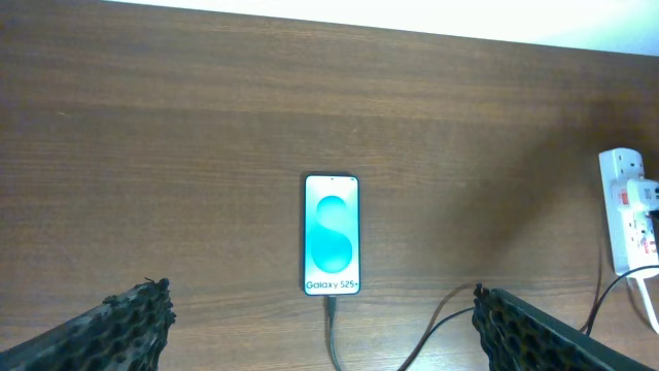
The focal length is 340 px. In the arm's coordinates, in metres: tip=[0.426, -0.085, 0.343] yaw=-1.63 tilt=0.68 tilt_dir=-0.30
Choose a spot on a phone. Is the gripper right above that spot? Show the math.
Phone: at (332, 242)
Where the gripper would land: (276, 264)
Offset right in the picture: about 0.071 m
Offset up in the picture: about 0.028 m
Picture right, in the arm's axes = (cos(yaw), sin(yaw)) = (cos(-1.63), sin(-1.63)) = (-0.059, -0.998)
Picture up, in the arm's axes = (-sin(yaw), cos(yaw)) = (0.998, -0.059)
Move = offset right * picture right + offset up * picture up = 0.071 * (-0.059, -0.998) + 0.028 * (0.998, -0.059) = (0.024, -0.073) m
Goal = tip + move = (0.426, -0.085) + (0.024, -0.073) = (0.450, -0.158) m
Length of the move = sqrt(0.024^2 + (-0.073)^2) = 0.077 m
Lined up (within 0.02 m)? 0.077 >= 0.02, so no
